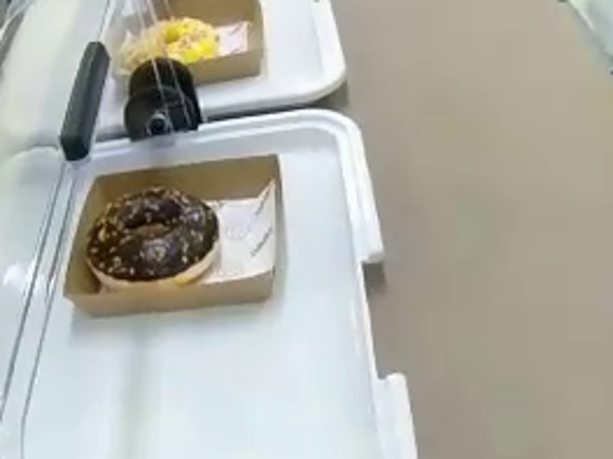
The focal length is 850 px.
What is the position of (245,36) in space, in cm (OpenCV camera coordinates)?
(-5.5, -18.9, 81.3)

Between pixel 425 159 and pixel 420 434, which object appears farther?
pixel 425 159

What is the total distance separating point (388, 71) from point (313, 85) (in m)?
0.092

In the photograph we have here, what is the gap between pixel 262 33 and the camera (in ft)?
2.625

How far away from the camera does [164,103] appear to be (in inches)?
25.74

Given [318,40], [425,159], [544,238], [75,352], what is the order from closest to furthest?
[75,352] → [544,238] → [425,159] → [318,40]

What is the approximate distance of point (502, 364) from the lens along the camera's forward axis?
1.625 feet

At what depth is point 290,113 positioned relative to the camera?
2.209 ft

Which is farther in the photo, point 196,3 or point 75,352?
point 196,3

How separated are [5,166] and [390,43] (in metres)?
0.508

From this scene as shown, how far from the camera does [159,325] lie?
1.765 ft

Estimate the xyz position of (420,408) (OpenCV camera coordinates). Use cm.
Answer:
(6.7, 10.1, 47.6)

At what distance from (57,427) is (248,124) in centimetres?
29.5

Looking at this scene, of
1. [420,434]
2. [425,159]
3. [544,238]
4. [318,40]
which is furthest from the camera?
[318,40]

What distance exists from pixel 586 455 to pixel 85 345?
316 mm

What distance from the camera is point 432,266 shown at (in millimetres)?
563

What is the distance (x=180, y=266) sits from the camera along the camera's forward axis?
0.544 meters

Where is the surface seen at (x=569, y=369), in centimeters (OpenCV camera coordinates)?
(15.9, 7.9, 48.7)

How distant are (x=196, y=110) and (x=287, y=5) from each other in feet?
0.766

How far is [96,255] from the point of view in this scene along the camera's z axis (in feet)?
1.830

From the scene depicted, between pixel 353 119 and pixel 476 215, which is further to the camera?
pixel 353 119

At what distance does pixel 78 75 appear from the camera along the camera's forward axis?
39.1cm

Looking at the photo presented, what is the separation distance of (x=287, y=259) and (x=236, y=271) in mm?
36
